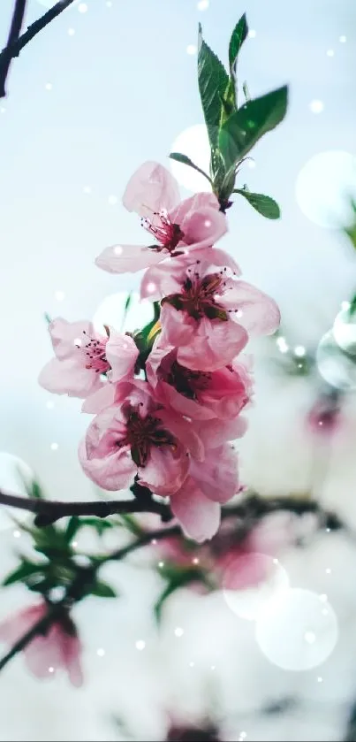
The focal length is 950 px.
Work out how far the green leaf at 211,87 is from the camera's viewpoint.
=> 10.5 inches.
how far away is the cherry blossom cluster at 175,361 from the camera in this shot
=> 10.4 inches.
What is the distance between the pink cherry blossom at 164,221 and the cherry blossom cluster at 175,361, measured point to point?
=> 1.7 inches.
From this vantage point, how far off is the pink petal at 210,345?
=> 10.2 inches.
